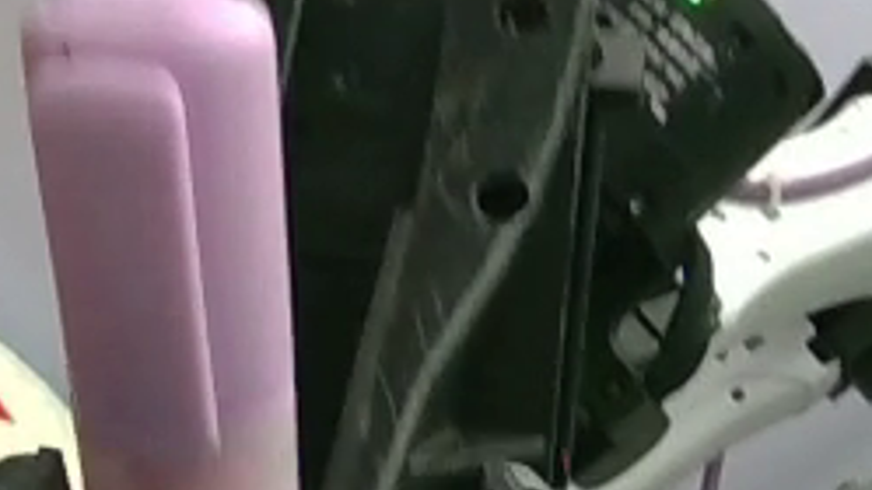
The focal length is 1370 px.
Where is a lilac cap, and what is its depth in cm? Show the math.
Location: (152, 68)
Edge pixels: (45, 222), (283, 206)
Span in the image = √((283 − 45)² + (222 − 206)²) = 239 px
True span ≈ 2.2 cm
Depth = focal length × true span ÷ span in the image = 1370 × 2.2 ÷ 239 = 12.6 cm
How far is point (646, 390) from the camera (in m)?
0.352
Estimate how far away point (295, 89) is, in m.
0.233
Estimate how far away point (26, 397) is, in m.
0.752
